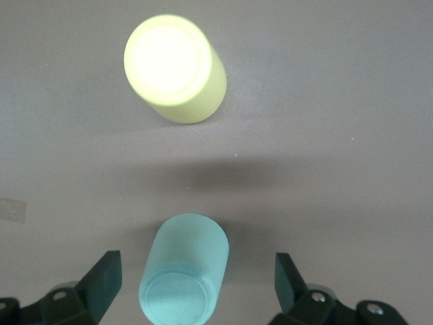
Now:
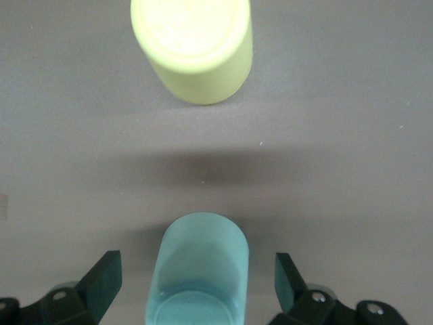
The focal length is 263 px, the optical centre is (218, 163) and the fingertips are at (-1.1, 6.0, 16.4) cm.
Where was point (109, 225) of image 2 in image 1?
[111, 225]
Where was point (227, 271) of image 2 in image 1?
[205, 260]
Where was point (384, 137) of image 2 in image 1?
[340, 147]
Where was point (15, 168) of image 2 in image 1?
[32, 179]
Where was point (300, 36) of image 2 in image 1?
[264, 66]
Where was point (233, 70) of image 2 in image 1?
[205, 100]
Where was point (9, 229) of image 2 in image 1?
[26, 230]
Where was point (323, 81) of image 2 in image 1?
[285, 102]
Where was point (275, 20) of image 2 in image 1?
[243, 54]
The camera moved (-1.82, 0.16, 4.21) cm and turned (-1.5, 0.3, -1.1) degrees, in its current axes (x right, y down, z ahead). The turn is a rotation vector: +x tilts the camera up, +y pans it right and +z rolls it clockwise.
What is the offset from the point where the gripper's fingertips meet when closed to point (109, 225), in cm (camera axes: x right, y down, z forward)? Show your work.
Match in image 1: (111, 225)
Lens distortion: small
With the camera's turn undone = (111, 225) rotated by (1.5, -0.3, 1.1) degrees = (109, 216)
Shift in y = 216 - 225 = -9 px, too small to triangulate
Depth by eye ≈ 22.4 cm
Right of the camera = (x - centre x) · depth / focal length = (109 - 218) · 22.4 / 263 = -9.3 cm
Down from the camera = (y - centre y) · depth / focal length = (225 - 163) · 22.4 / 263 = 5.3 cm
From the fingertips = (right, down, depth) - fingertips = (-9.3, 5.3, 22.4) - (-1.1, 6.0, 16.4) = (-8.2, -0.7, 6.0) cm
Is that point where the fingertips would close? no
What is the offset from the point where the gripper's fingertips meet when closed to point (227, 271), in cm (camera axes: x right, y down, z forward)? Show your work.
Match in image 1: (205, 260)
Lens distortion: small
With the camera's turn undone = (205, 260) rotated by (1.5, -0.3, 1.1) degrees = (202, 252)
Shift in x = 202 - 227 = -25 px
Pixels from centre = 202 - 218 = -16 px
Depth = (focal length · move right - pixels from centre · move ahead) / shift = (263 · (-1.82) - (-16) · 4.21) / (-25) = (-478.66 - (-67.36)) / (-25) = -411.3 / (-25) = 16.5 cm
Right of the camera = (x - centre x) · depth / focal length = (227 - 218) · 16.5 / 263 = 0.6 cm
Down from the camera = (y - centre y) · depth / focal length = (271 - 163) · 16.5 / 263 = 6.8 cm
From the fingertips = (right, down, depth) - fingertips = (0.6, 6.8, 16.5) - (-1.1, 6.0, 16.4) = (1.7, 0.8, 0.1) cm
Is that point where the fingertips would close? yes
